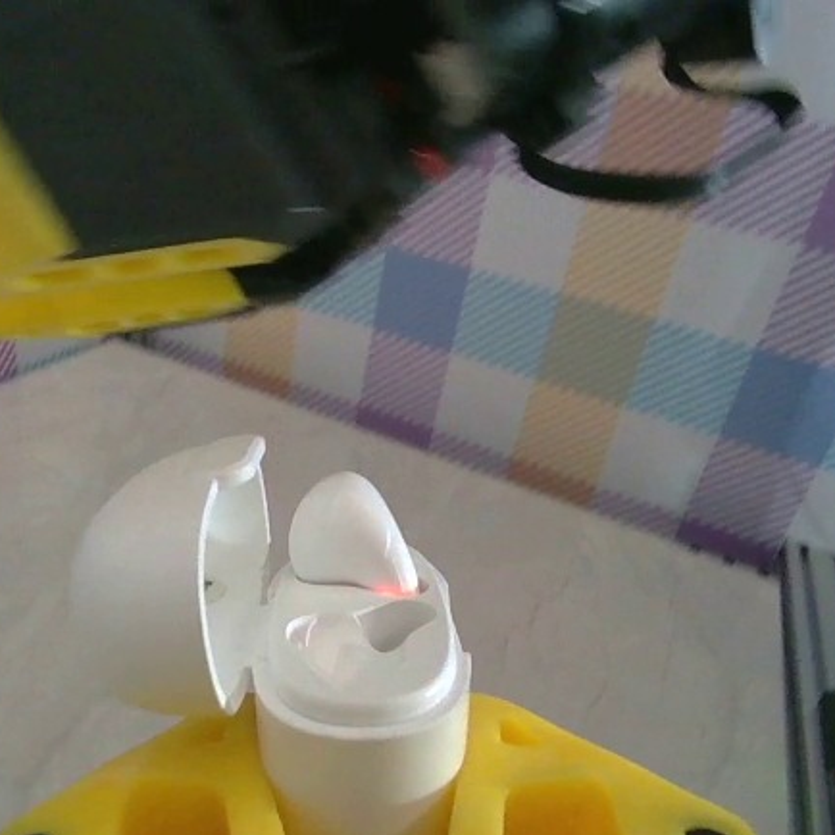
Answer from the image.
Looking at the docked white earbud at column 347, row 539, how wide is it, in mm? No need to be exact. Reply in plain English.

Just about 13 mm.

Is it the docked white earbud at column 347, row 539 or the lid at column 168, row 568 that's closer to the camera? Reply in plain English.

The lid is closest.

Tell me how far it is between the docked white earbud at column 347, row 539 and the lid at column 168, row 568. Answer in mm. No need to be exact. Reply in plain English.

I get 26 mm.

